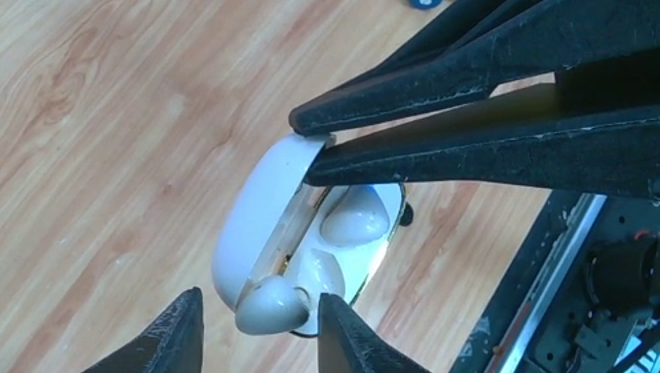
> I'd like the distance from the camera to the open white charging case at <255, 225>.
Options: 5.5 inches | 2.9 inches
5.5 inches
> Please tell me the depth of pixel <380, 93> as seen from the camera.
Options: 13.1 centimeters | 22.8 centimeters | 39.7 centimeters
13.1 centimeters
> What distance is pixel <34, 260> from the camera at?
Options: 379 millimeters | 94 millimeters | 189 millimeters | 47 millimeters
379 millimeters
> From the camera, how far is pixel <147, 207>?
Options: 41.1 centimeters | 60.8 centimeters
41.1 centimeters
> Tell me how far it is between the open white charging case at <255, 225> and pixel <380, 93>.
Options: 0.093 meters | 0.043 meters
0.043 meters
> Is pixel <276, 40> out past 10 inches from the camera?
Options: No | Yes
Yes
